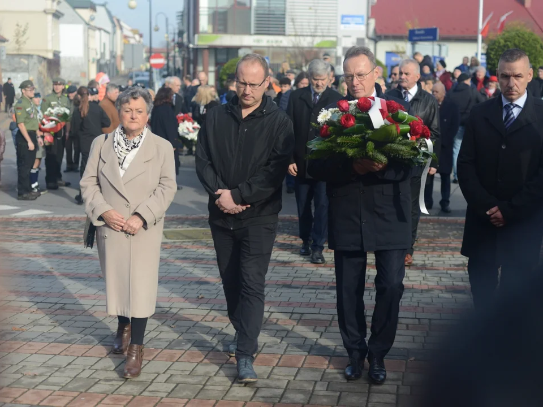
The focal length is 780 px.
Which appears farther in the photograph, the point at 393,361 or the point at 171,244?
the point at 171,244

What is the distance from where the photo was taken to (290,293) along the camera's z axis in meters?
7.69

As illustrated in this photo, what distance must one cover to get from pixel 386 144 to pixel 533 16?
51.3 metres

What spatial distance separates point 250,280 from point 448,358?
3.50m

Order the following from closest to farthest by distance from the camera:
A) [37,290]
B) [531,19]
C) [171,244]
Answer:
[37,290], [171,244], [531,19]

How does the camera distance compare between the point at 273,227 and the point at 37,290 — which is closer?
the point at 273,227

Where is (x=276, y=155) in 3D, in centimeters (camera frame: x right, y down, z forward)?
(3, -34, 554)

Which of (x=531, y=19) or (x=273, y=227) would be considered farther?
(x=531, y=19)

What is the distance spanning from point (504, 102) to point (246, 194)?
1.92 m

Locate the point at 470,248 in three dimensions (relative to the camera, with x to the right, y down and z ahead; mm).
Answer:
(1436, 325, 5641)

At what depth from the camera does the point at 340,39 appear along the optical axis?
52102 millimetres

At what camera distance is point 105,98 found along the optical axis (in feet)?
45.2

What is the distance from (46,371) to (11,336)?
2.97 ft

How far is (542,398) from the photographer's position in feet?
5.88

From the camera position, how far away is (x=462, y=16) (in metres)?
54.4

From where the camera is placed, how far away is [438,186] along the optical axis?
1526 centimetres

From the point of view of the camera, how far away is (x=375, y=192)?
5.32m

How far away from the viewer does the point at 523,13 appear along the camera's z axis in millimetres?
52945

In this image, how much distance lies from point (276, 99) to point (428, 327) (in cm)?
790

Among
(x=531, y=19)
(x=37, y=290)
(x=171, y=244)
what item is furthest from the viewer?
(x=531, y=19)

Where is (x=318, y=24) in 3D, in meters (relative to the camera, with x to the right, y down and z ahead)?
(3.08, -11.80, 51.52)

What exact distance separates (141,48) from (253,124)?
39116 mm

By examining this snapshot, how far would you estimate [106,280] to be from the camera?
5.59 meters
